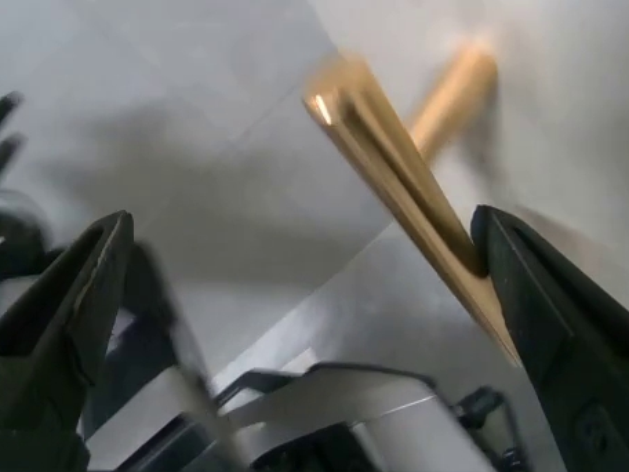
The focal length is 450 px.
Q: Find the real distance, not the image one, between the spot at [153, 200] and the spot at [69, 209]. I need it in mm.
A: approx. 119 millimeters
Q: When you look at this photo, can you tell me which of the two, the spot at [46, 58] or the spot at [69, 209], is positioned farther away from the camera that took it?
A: the spot at [69, 209]
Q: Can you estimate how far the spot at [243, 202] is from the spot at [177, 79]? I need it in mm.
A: approx. 237 millimeters
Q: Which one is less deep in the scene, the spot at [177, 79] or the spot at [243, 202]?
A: the spot at [177, 79]
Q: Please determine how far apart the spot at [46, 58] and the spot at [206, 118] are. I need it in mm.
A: approx. 196 millimeters
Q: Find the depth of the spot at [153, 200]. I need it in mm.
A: approx. 660 millimeters
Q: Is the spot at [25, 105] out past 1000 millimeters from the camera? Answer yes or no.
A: no
